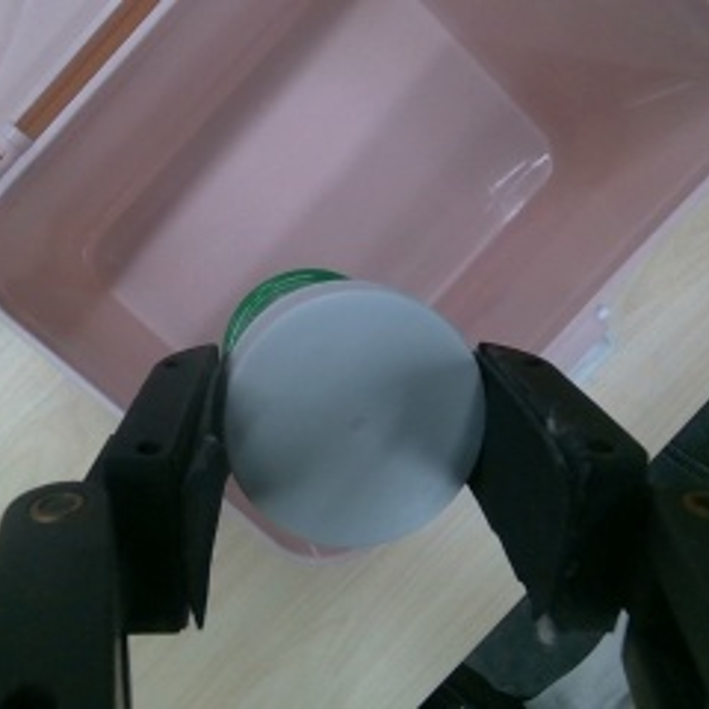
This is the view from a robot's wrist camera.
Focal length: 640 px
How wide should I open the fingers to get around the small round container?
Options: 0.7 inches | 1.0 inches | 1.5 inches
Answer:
1.5 inches
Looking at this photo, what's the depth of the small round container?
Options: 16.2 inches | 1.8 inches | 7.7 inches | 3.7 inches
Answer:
3.7 inches
